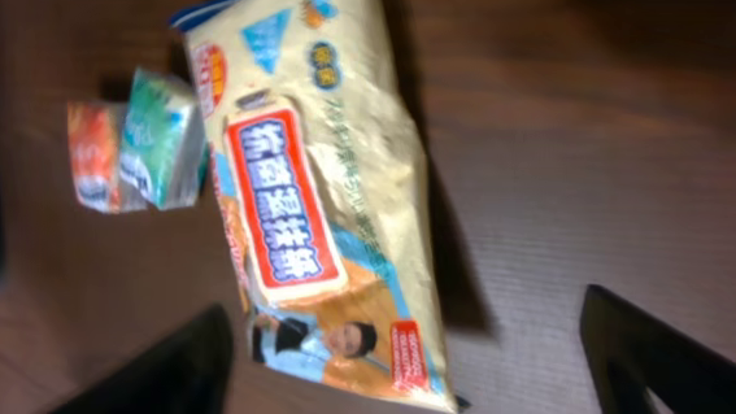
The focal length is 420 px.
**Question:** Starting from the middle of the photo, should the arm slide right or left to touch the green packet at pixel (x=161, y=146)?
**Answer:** left

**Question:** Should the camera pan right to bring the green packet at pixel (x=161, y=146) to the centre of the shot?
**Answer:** no

